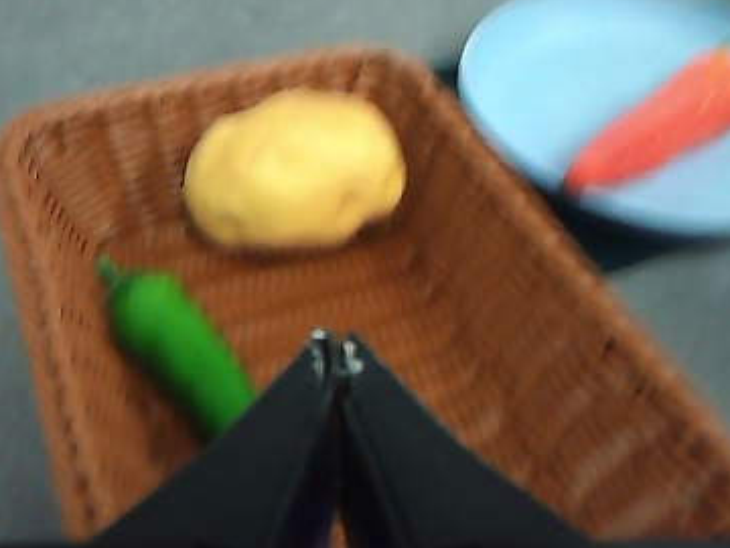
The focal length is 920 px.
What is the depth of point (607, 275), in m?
0.419
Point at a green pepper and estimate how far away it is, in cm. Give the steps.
Pixel: (181, 341)
Edge pixels: (141, 364), (203, 311)
Apparent size = sqrt((203 - 141)**2 + (364 - 311)**2) = 82 px
Physical size ~ 2.9 cm
Distance from the camera = focal length * physical size / apparent size = 920 * 2.9 / 82 = 32.5 cm
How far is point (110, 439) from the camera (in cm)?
29.5
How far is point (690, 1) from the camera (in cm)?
58.7
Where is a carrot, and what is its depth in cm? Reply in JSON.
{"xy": [666, 116], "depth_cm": 46.6}
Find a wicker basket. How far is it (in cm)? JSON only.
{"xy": [39, 169], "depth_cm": 37.1}
